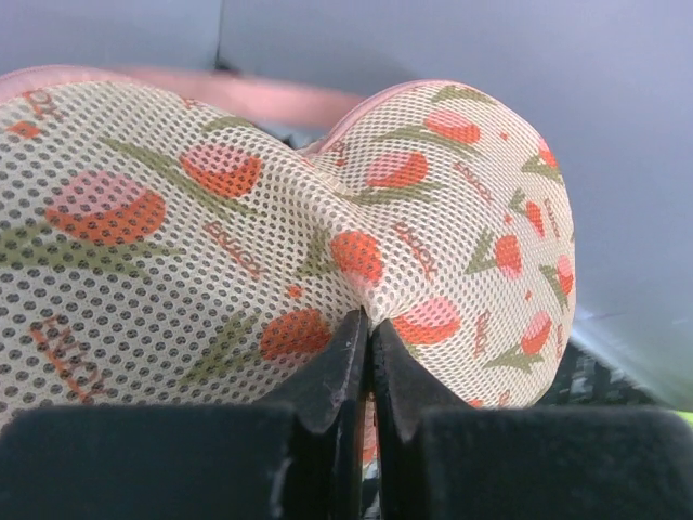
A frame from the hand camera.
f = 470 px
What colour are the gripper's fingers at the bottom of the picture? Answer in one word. Black
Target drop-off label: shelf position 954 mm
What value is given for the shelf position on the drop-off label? 954 mm
Let me check the distance from the bag located at 250,217 to the spot at pixel 285,251. Give it in mm. About 15 millimeters.
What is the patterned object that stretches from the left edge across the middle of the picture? It is a mesh fabric bag with a tulip print.
How do the spot at pixel 394,146 and the spot at pixel 28,310 compare, which is closer to the camera? The spot at pixel 28,310.
Tell me how far into the scene the bag located at 250,217 sits, measured from the camera. Give it in mm. About 148 millimeters.
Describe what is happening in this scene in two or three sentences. Two dark gripper fingers are pinching a cream mesh fabric item printed with red and pink tulips and green leaves. The fabric bunches up where the fingertips meet, and it has pink trim along its upper edge. Behind it is a plain, pale bluish-grey surface.
